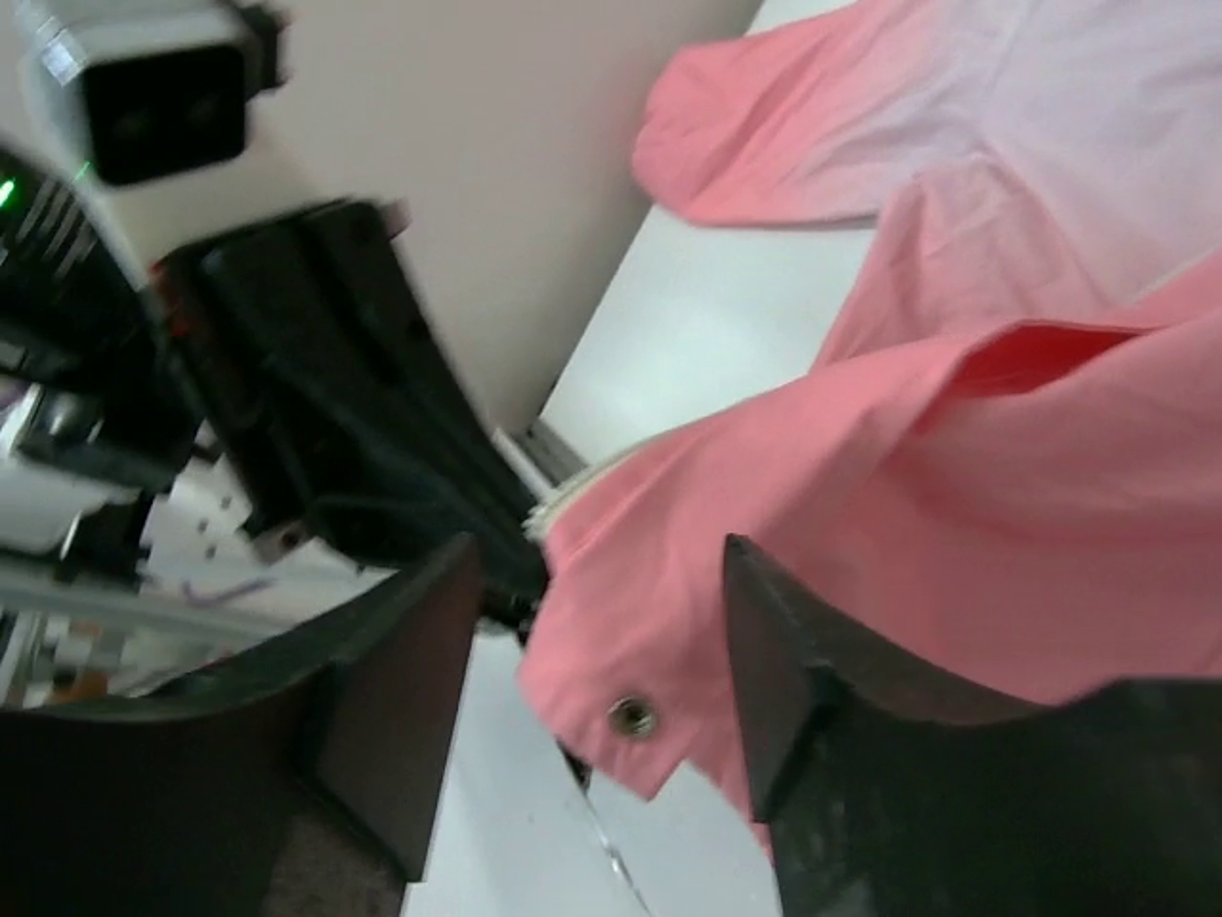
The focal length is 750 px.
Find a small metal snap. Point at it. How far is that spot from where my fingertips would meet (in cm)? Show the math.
Where the fingertips would meet: at (598, 549), depth ~ 14.9 cm
Small metal snap: at (634, 717), depth ~ 18.4 cm
Ahead = object depth - fingertip depth = 18.4 - 14.9 = 3.5 cm
Right of the fingertips ~ 0.8 cm
Down from the fingertips ~ 4.6 cm
Total distance = sqrt(ahead**2 + right**2 + down**2) = sqrt(3.5**2 + 0.8**2 + 4.6**2) = 5.8 cm
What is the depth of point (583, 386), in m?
0.758
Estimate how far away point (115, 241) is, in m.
0.196
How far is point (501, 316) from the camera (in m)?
0.812
